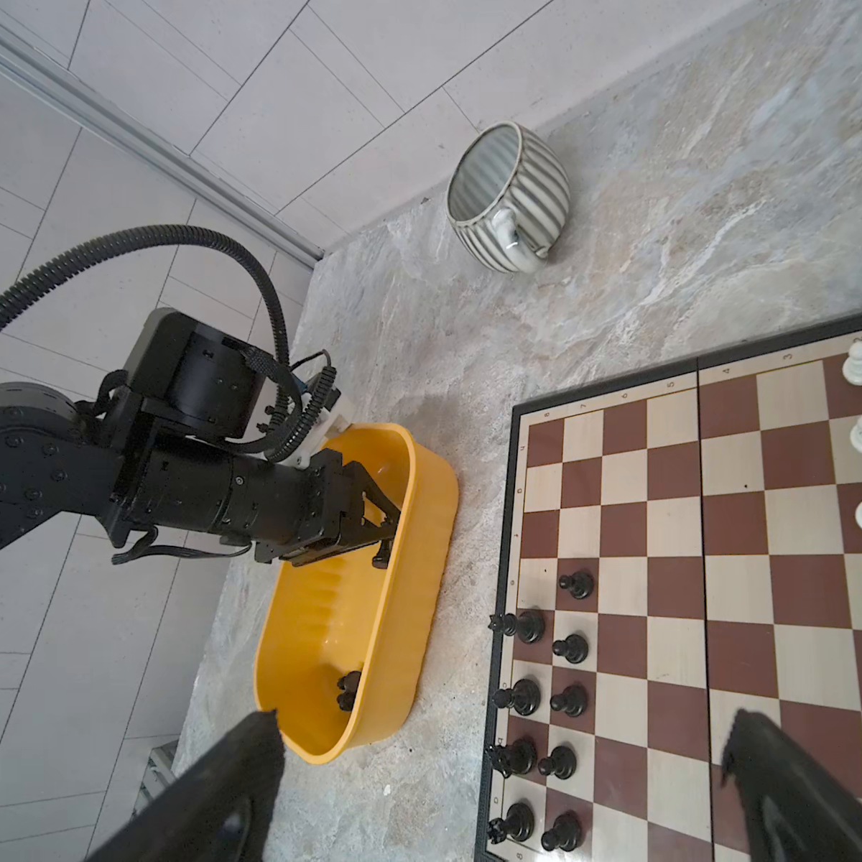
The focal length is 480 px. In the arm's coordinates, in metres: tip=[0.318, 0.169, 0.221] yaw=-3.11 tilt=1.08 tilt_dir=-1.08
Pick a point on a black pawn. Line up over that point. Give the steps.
Black pawn: at (572, 648)
Going straight down, the gripper lands at: (755, 720)
Offset right in the image ~ -0.089 m
Offset up in the image ~ 0.035 m
Image right, in the arm's axes = (cos(yaw), sin(yaw)) = (cos(-3.11), sin(-3.11)) = (-1.000, -0.032)
Image up, in the arm's axes = (-sin(yaw), cos(yaw)) = (0.032, -1.000)
Move = offset right * image right + offset up * image up = -0.089 * (-1.000, -0.032) + 0.035 * (0.032, -1.000) = (0.090, -0.032) m
New position = tip + move = (0.318, 0.169) + (0.090, -0.032) = (0.408, 0.137) m
Length of the move = sqrt(0.090**2 + (-0.032)**2) = 0.096 m
Lined up to begin with (within 0.02 m)? 0.096 >= 0.02, so no
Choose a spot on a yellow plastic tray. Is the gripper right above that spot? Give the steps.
Yellow plastic tray: at (351, 615)
Going straight down, the gripper lands at: (755, 720)
Offset right in the image ~ -0.348 m
Offset up in the image ~ 0.085 m
Image right, in the arm's axes = (cos(yaw), sin(yaw)) = (cos(-3.11), sin(-3.11)) = (-1.000, -0.032)
Image up, in the arm's axes = (-sin(yaw), cos(yaw)) = (0.032, -1.000)
Move = offset right * image right + offset up * image up = -0.348 * (-1.000, -0.032) + 0.085 * (0.032, -1.000) = (0.351, -0.074) m
New position = tip + move = (0.318, 0.169) + (0.351, -0.074) = (0.669, 0.095) m
Length of the move = sqrt(0.351**2 + (-0.074)**2) = 0.359 m
Lined up (within 0.02 m)? 0.359 >= 0.02, so no
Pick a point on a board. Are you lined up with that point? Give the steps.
Board: at (692, 480)
Going straight down, the gripper lands at: (755, 720)
Offset right in the image ~ -0.007 m
Offset up in the image ~ 0.114 m
Image right, in the arm's axes = (cos(yaw), sin(yaw)) = (cos(-3.11), sin(-3.11)) = (-1.000, -0.032)
Image up, in the arm's axes = (-sin(yaw), cos(yaw)) = (0.032, -1.000)
Move = offset right * image right + offset up * image up = -0.007 * (-1.000, -0.032) + 0.114 * (0.032, -1.000) = (0.011, -0.114) m
New position = tip + move = (0.318, 0.169) + (0.011, -0.114) = (0.329, 0.055) m
Length of the move = sqrt(0.011**2 + (-0.114)**2) = 0.115 m
Lined up (within 0.02 m)? 0.115 >= 0.02, so no
